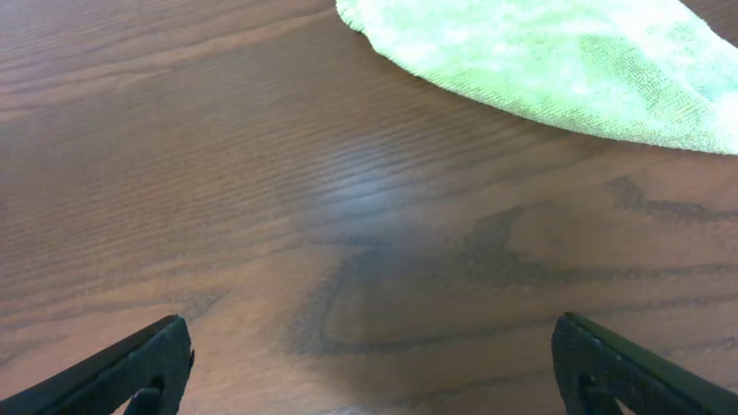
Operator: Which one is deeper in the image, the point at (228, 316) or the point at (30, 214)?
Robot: That's the point at (30, 214).
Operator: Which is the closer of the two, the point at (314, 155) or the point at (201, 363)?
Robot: The nearer one is the point at (201, 363).
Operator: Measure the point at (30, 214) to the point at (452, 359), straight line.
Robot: The distance is about 10.4 in.
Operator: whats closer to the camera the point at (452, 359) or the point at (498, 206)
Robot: Going with the point at (452, 359).
